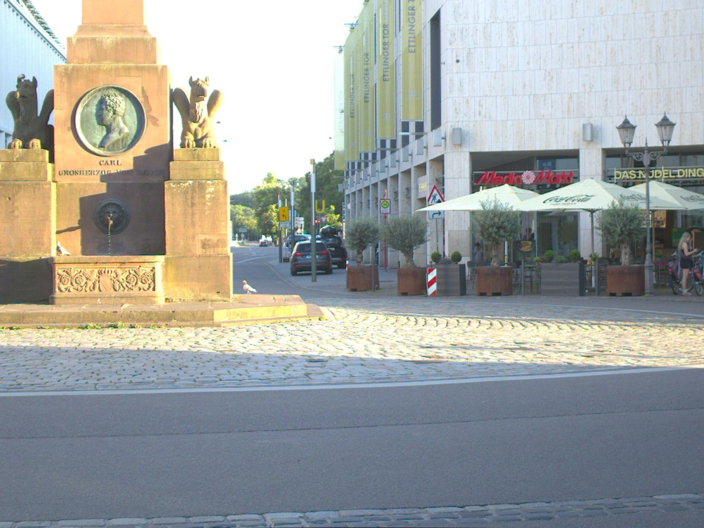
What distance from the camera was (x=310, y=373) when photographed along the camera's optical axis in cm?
1520

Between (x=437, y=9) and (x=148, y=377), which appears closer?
(x=148, y=377)

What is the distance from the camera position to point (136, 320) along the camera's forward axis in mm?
20951

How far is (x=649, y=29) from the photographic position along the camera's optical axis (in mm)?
47423

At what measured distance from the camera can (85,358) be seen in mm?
16703

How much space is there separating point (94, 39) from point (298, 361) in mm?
8892

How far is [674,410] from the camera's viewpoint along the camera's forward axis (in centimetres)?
1279

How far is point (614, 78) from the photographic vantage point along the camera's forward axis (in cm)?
4804

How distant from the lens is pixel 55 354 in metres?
17.0

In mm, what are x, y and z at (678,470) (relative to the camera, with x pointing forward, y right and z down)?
(9732, 2110, 1324)

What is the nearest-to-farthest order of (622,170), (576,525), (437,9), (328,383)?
(576,525) < (328,383) < (622,170) < (437,9)

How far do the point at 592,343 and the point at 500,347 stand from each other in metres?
1.39

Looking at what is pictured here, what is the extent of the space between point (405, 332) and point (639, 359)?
4.43 metres

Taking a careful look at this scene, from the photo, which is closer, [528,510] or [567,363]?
[528,510]

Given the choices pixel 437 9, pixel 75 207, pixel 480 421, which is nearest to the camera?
pixel 480 421

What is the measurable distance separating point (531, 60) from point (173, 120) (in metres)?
27.8

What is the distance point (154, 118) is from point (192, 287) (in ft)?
8.86

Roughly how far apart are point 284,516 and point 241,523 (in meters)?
0.29

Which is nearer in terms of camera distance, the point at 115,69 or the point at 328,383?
the point at 328,383

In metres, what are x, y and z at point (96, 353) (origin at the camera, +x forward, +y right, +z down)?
(17.23, -2.92, 1.02)

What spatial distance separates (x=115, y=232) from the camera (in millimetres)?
23061

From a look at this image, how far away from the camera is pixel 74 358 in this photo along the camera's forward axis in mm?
16664

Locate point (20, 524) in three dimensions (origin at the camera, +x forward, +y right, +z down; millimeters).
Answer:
(7925, -1738, 1358)
